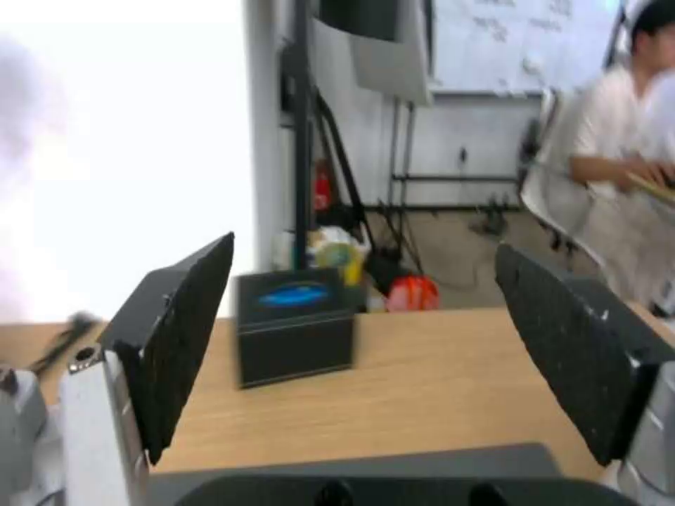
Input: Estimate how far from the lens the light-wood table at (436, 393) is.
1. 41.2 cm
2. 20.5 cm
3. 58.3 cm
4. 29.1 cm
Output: 3
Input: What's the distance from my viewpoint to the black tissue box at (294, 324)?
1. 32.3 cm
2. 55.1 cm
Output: 2
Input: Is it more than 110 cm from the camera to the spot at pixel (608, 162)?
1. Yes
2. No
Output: 1
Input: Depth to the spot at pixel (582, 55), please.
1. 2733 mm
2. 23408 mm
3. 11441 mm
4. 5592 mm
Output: 1
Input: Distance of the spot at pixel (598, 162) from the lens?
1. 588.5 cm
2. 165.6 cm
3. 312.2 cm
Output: 2
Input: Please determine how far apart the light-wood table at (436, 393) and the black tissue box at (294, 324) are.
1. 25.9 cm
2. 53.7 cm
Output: 1
